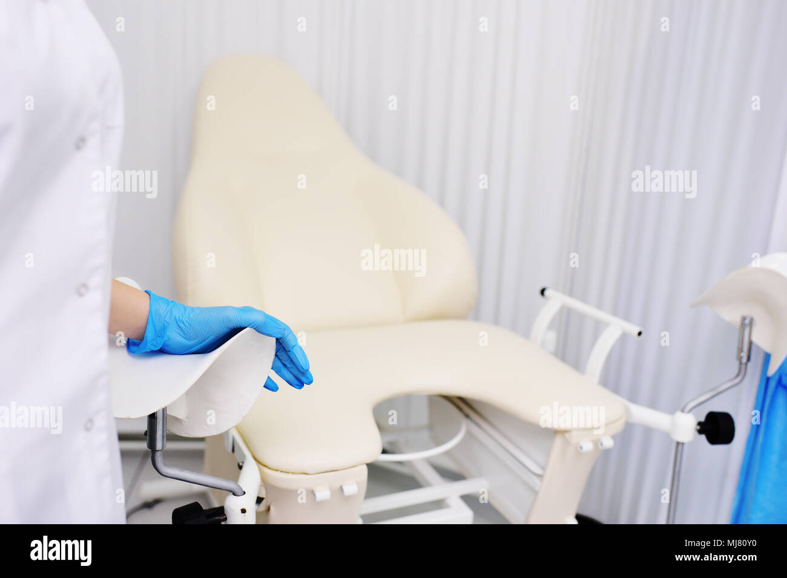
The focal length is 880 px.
further back: the chair seat cushion or the chair backrest	chair backrest
length (the chair seat cushion) (m)	0.51
